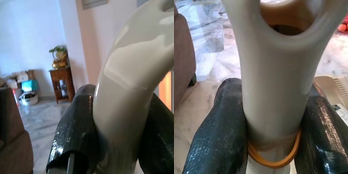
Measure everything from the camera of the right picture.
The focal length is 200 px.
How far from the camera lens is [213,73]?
1.368 m

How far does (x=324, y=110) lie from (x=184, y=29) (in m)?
1.096

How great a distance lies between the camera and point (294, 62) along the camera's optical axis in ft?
0.232

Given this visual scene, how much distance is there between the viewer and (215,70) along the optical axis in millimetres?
1388

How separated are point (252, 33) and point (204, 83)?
4.192 feet

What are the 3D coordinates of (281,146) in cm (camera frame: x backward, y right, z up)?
(-7.2, 0.7, -2.0)

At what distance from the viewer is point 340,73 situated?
1.208 meters

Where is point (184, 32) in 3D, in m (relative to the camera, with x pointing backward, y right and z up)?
(-1.031, -0.403, 0.286)

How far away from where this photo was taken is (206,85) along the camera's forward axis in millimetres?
1279

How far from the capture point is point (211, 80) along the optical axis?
1310mm

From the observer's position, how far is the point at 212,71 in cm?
137.9

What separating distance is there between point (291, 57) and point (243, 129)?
2.9 centimetres

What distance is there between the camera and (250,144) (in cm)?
7.2

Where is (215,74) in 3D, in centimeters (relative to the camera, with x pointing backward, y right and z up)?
(-134.6, -30.8, 8.2)

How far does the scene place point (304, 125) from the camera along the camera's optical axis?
0.231 feet
